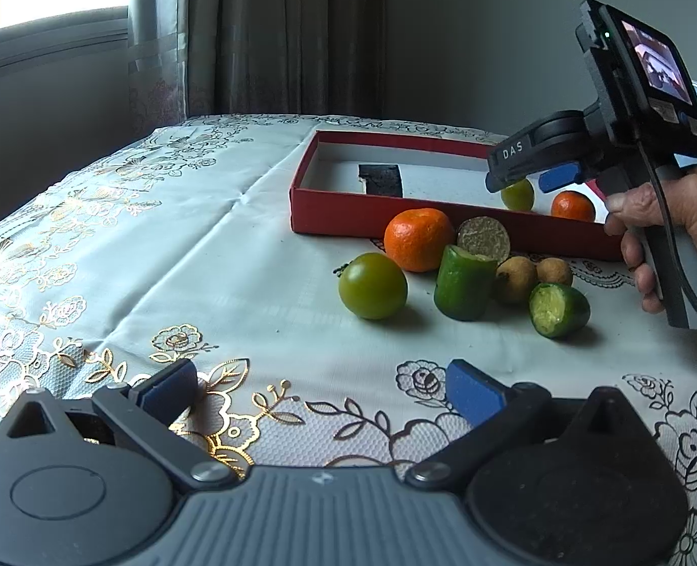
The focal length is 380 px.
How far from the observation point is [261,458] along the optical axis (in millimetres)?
117

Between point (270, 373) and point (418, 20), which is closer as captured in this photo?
point (270, 373)

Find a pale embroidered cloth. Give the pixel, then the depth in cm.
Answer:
(130,265), 22.6 cm

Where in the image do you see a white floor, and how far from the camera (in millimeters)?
(328,174), 377 millimeters

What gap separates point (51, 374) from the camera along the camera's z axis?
140mm

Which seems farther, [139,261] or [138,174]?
[138,174]

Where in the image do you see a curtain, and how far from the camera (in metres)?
(282, 33), 0.794 metres

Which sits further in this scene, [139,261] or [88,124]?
[88,124]

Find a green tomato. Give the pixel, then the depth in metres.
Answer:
(518, 195), 0.313 metres

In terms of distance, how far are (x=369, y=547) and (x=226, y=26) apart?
2.923 ft

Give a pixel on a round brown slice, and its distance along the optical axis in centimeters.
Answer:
(483, 238), 22.0 centimeters

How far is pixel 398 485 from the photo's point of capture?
0.06 meters

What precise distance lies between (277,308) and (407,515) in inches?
6.24

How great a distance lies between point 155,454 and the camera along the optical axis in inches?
2.53

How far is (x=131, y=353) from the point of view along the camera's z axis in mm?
160

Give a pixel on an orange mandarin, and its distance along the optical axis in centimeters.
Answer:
[574,206], 28.5 centimeters

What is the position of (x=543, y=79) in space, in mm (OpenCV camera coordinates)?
(654, -660, 987)

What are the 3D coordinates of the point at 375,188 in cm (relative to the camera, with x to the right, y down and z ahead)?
(2.2, -7.6, 29.4)

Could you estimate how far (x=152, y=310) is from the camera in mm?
190

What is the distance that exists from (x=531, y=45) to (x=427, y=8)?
1.275 ft

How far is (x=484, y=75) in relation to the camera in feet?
3.57

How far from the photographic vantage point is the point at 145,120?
69.9cm

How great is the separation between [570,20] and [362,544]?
137.8 centimetres
